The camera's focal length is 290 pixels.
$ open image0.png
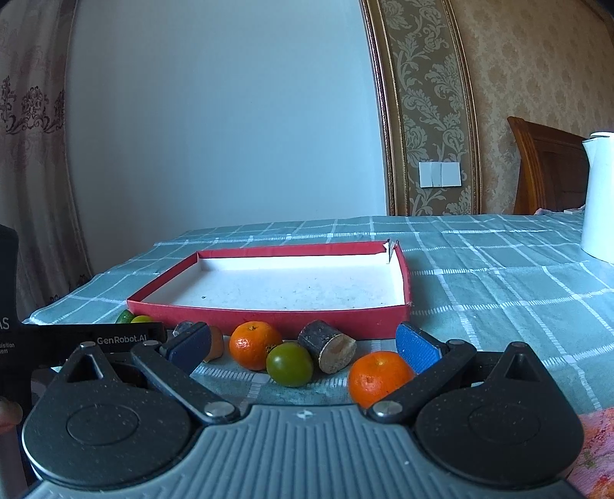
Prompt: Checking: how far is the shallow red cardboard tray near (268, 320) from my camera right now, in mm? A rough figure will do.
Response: 249 mm

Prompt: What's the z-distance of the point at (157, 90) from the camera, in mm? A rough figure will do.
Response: 834 mm

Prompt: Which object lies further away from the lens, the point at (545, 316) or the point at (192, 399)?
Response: the point at (545, 316)

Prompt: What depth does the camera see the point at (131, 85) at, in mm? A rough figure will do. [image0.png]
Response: 813 mm

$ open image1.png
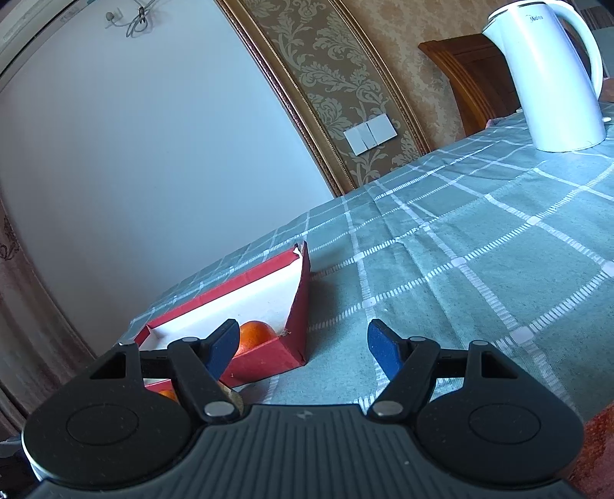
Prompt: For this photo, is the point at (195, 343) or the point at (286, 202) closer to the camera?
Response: the point at (195, 343)

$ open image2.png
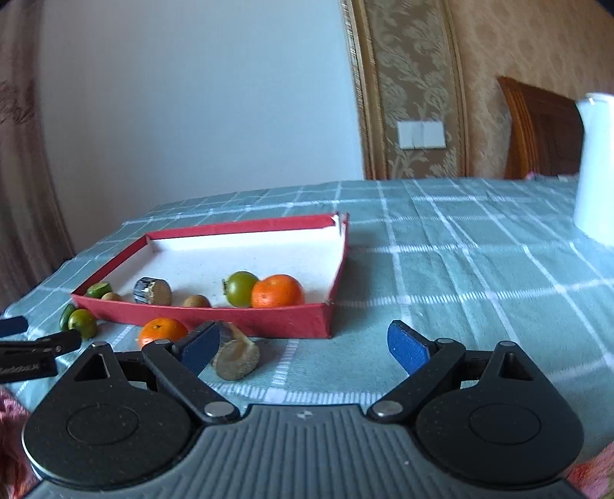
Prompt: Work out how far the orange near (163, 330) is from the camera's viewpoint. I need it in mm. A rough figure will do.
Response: 197 mm

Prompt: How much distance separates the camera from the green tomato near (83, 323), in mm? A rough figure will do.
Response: 229 mm

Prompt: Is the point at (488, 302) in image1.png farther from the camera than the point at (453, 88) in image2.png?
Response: no

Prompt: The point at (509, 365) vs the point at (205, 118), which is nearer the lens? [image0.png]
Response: the point at (509, 365)

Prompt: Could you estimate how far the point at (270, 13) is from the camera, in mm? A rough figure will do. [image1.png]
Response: 715 mm

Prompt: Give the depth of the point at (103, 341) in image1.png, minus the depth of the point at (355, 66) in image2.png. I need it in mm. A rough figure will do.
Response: 264 mm

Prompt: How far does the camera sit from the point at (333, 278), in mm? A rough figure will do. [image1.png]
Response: 328 mm

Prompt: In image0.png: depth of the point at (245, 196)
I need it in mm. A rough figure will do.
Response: 966 mm

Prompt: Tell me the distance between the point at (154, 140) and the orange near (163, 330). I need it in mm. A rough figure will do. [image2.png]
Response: 887 mm

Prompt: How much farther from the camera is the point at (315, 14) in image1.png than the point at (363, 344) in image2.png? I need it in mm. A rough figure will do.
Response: 532 mm

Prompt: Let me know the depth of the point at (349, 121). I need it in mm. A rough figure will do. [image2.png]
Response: 850 mm

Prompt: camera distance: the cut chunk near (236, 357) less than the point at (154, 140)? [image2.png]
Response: yes

